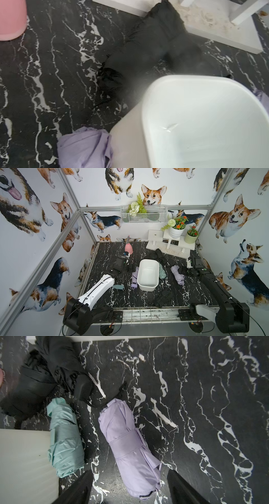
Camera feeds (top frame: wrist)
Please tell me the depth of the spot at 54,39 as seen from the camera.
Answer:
Approx. 29.7 centimetres.
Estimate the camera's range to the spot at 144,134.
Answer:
Approx. 15.5 centimetres.
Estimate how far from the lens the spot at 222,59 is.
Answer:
Approx. 49.2 centimetres.
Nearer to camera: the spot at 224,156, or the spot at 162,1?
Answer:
The spot at 224,156.
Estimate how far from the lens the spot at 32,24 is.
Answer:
Approx. 28.7 centimetres.
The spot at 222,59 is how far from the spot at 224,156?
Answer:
Approx. 27.9 centimetres.
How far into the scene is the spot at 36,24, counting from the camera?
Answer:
Approx. 29.2 centimetres.
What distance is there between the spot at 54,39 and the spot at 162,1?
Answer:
Approx. 22.1 centimetres.
